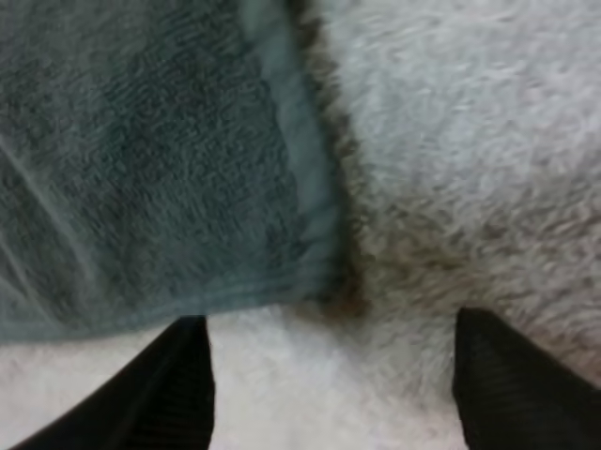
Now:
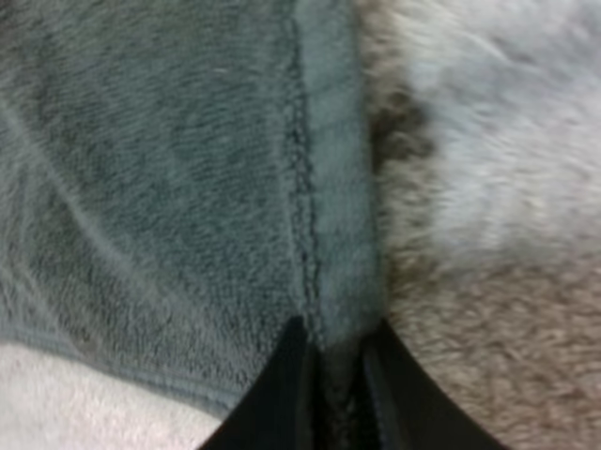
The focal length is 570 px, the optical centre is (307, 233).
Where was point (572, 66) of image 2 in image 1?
out of view
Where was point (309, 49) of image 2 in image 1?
out of view
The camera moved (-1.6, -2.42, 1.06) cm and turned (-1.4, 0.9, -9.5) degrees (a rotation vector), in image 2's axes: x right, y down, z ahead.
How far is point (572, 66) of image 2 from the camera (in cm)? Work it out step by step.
Match in image 1: out of view, so can't triangulate
Depth by eye ≈ 8.0 cm
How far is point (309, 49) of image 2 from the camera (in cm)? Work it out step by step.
Match in image 1: out of view, so can't triangulate
Depth by eye ≈ 10.2 cm
